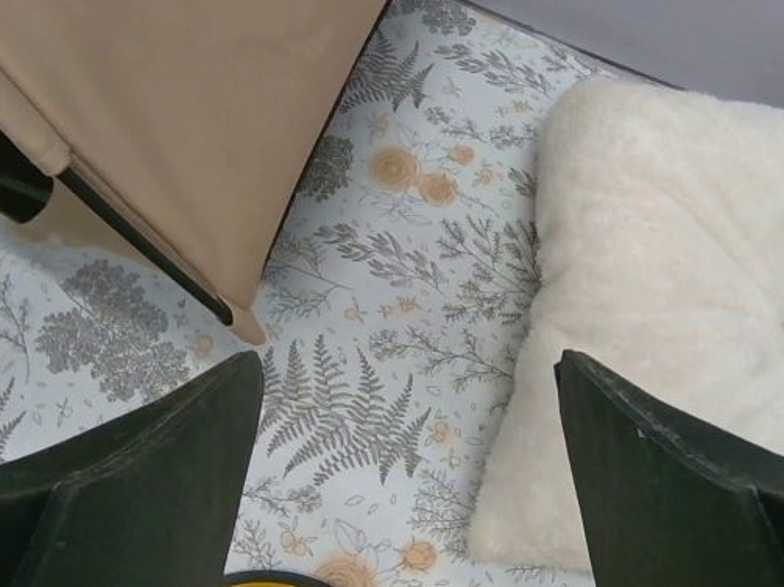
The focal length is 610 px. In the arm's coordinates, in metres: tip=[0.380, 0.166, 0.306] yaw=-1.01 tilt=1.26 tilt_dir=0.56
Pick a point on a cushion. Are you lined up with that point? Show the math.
Cushion: at (728, 242)
Spot straight below the gripper: (412, 477)
Offset right in the picture ≈ 0.201 m
Offset up in the picture ≈ 0.135 m
Picture right, in the arm's axes = (cos(yaw), sin(yaw)) = (cos(-1.01), sin(-1.01)) = (0.532, -0.847)
Picture up, in the arm's axes = (-sin(yaw), cos(yaw)) = (0.847, 0.532)
Move = offset right · picture right + offset up · picture up = 0.201 · (0.532, -0.847) + 0.135 · (0.847, 0.532) = (0.221, -0.098) m
Goal = tip + move = (0.380, 0.166) + (0.221, -0.098) = (0.601, 0.068) m
Length of the move = √(0.221² + (-0.098)²) = 0.242 m
Lined up (within 0.02 m)? 0.242 ≥ 0.02, so no
